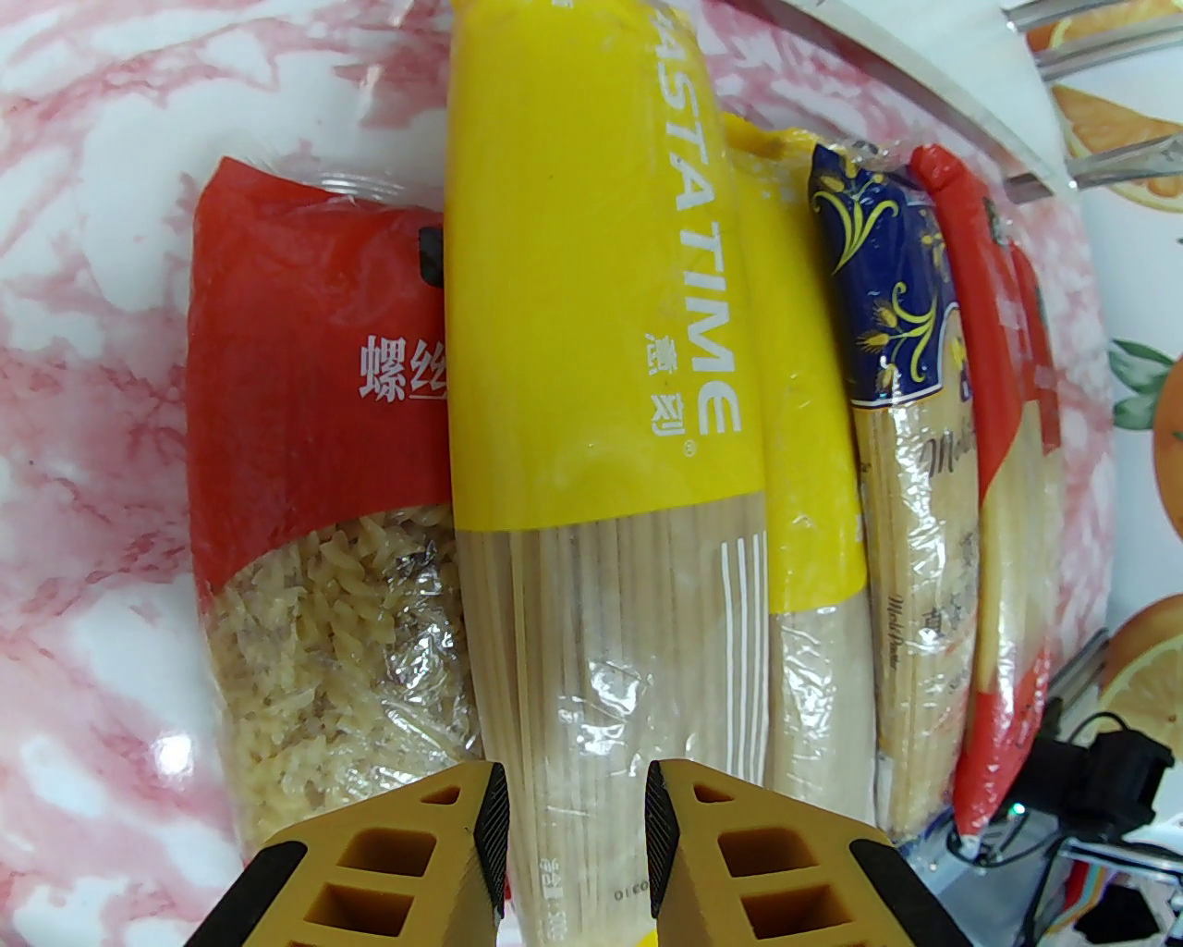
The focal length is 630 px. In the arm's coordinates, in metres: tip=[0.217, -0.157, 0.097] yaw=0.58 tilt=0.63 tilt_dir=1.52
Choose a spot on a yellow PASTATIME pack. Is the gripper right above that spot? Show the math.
Yellow PASTATIME pack: at (602, 360)
Where the gripper would land: (467, 693)
Offset right in the picture ≈ 0.024 m
Offset up in the picture ≈ 0.071 m
Picture right, in the arm's axes = (cos(yaw), sin(yaw)) = (cos(0.58), sin(0.58)) = (0.836, 0.548)
Picture up, in the arm's axes = (-sin(yaw), cos(yaw)) = (-0.548, 0.836)
Move = offset right · picture right + offset up · picture up = 0.024 · (0.836, 0.548) + 0.071 · (-0.548, 0.836) = (-0.019, 0.073) m
Target = tip + move = (0.217, -0.157) + (-0.019, 0.073) = (0.198, -0.084) m
Length of the move = √((-0.019)² + 0.073²) = 0.075 m
Lined up (within 0.02 m)? 0.075 ≥ 0.02, so no
